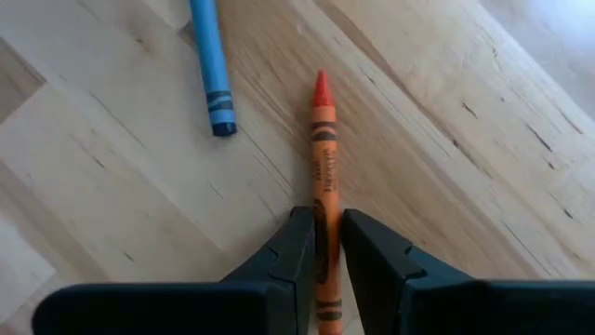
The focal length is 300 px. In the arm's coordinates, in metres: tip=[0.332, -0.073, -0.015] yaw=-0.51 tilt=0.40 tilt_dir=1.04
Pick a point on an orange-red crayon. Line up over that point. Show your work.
Orange-red crayon: at (327, 209)
Spot straight below the gripper: (332, 218)
Offset right in the image ≈ -0.002 m
Offset up in the image ≈ 0.003 m
Image right, in the arm's axes = (cos(yaw), sin(yaw)) = (cos(-0.51), sin(-0.51)) = (0.873, -0.488)
Image up, in the arm's axes = (-sin(yaw), cos(yaw)) = (0.488, 0.873)
Move = offset right * image right + offset up * image up = -0.002 * (0.873, -0.488) + 0.003 * (0.488, 0.873) = (0.000, 0.004) m
Goal = tip + move = (0.332, -0.073) + (0.000, 0.004) = (0.332, -0.069) m
Distance to move = sqrt(0.000^2 + 0.004^2) = 0.004 m
Lined up already (within 0.02 m)? 0.004 < 0.02, so yes
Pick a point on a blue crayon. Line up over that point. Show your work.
Blue crayon: at (214, 63)
Spot straight below the gripper: (332, 218)
Offset right in the image ≈ -0.041 m
Offset up in the image ≈ 0.053 m
Image right, in the arm's axes = (cos(yaw), sin(yaw)) = (cos(-0.51), sin(-0.51)) = (0.873, -0.488)
Image up, in the arm's axes = (-sin(yaw), cos(yaw)) = (0.488, 0.873)
Move = offset right * image right + offset up * image up = -0.041 * (0.873, -0.488) + 0.053 * (0.488, 0.873) = (-0.010, 0.066) m
Goal = tip + move = (0.332, -0.073) + (-0.010, 0.066) = (0.322, -0.007) m
Distance to move = sqrt((-0.010)^2 + 0.066^2) = 0.067 m
Lined up already (within 0.02 m)? 0.067 >= 0.02, so no
